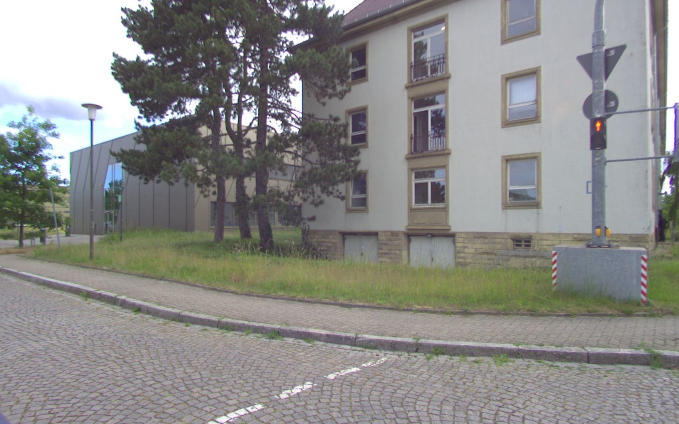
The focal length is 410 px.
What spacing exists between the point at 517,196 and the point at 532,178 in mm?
1065

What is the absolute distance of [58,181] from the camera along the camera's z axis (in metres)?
22.8

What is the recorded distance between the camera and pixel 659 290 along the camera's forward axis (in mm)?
7603

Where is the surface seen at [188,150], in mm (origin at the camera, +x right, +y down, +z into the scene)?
(-5959, -2363, 15878)

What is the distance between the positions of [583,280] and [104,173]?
46.2m

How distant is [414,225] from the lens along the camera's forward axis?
2044 centimetres

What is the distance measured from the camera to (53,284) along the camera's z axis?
10.1 meters

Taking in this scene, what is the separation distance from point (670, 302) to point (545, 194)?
10468 millimetres

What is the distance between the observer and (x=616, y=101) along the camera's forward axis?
26.5 ft

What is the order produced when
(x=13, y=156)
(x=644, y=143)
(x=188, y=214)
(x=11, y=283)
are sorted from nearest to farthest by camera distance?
(x=11, y=283) < (x=644, y=143) < (x=13, y=156) < (x=188, y=214)

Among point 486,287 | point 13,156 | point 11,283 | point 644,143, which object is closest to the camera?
point 486,287

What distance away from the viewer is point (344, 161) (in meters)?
19.9

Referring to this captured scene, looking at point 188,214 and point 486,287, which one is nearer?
point 486,287

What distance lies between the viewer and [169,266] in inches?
457

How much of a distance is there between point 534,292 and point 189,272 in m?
7.79

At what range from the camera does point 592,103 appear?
8167 mm

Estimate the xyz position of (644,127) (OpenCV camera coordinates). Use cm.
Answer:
(1082, -292, 1515)

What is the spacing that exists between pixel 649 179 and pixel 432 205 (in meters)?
8.19

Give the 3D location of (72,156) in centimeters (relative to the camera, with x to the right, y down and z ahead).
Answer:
(-3279, -667, 4855)

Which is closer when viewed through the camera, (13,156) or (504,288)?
(504,288)

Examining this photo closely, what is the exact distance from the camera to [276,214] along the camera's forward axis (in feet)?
56.3

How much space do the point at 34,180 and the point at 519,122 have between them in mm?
23687

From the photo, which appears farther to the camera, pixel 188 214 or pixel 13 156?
pixel 188 214
